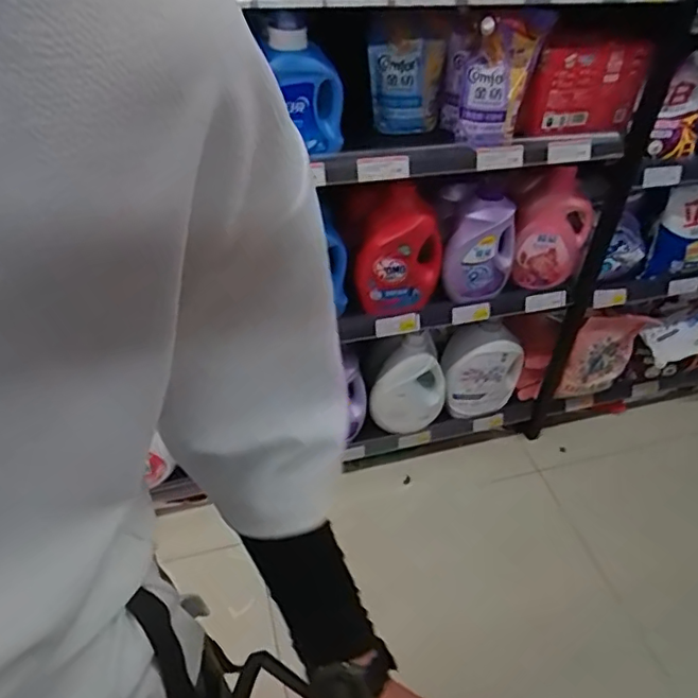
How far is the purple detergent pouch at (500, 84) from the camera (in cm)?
105.0
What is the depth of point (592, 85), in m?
1.07
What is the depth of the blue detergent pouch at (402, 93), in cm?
109.8
